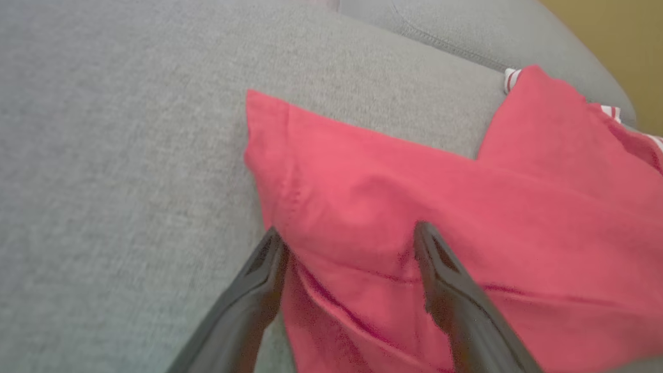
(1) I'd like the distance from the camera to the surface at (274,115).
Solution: About 13.9cm.
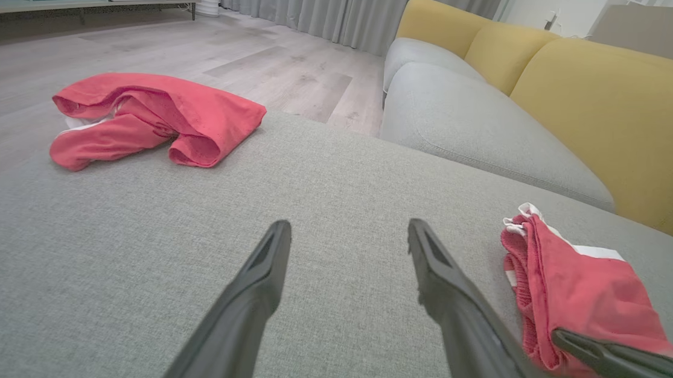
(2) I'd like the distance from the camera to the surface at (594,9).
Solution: About 152.9cm.
